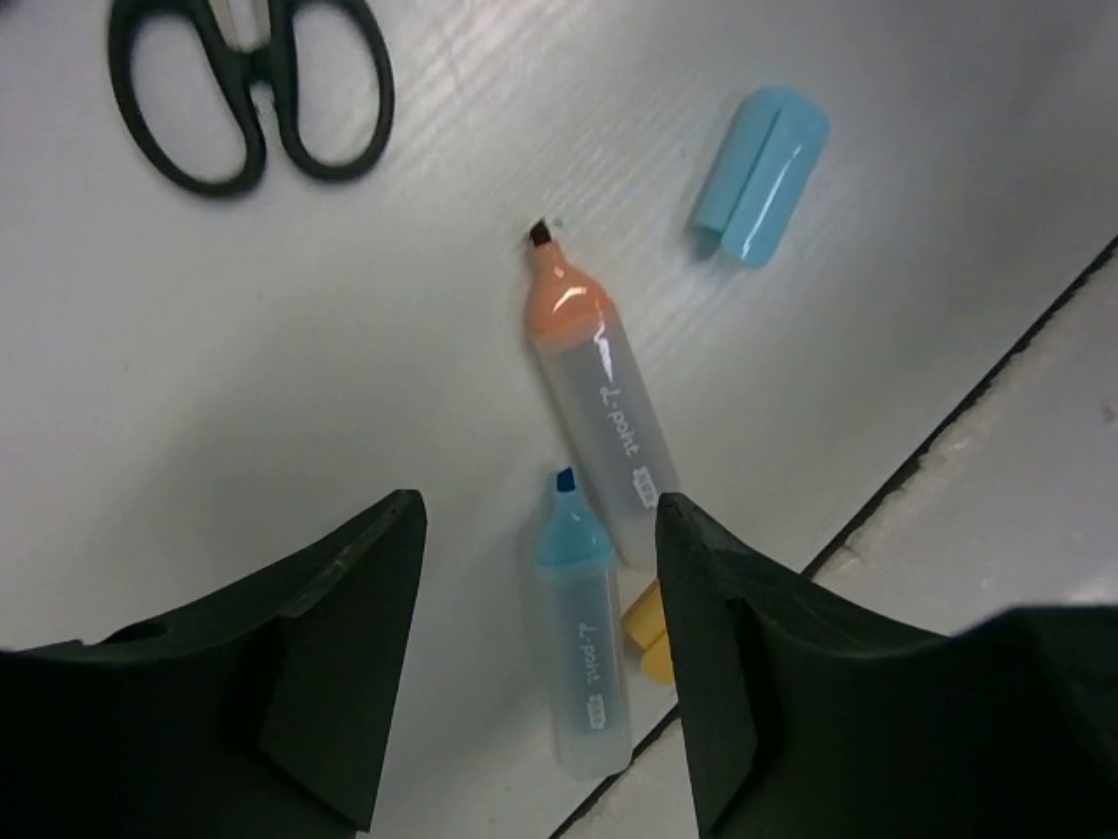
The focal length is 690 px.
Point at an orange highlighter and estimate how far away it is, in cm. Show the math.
Pixel: (594, 374)
Opposite edges: (557, 411), (642, 380)
Apparent size = sqrt((642 - 557)**2 + (411 - 380)**2) = 90 px
True size ~ 2.5 cm
Depth = focal length * true size / apparent size = 690 * 2.5 / 90 = 19.2 cm
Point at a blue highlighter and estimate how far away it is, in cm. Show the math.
Pixel: (579, 631)
Opposite edges: (541, 627), (618, 620)
Apparent size = sqrt((618 - 541)**2 + (627 - 620)**2) = 77 px
True size ~ 2.3 cm
Depth = focal length * true size / apparent size = 690 * 2.3 / 77 = 20.6 cm
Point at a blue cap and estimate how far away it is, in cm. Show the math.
Pixel: (762, 175)
Opposite edges: (722, 251), (797, 93)
Apparent size = sqrt((797 - 722)**2 + (251 - 93)**2) = 175 px
True size ~ 4.4 cm
Depth = focal length * true size / apparent size = 690 * 4.4 / 175 = 17.3 cm
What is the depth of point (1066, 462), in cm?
23.5
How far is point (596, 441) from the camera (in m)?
0.186
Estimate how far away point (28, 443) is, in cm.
16.2
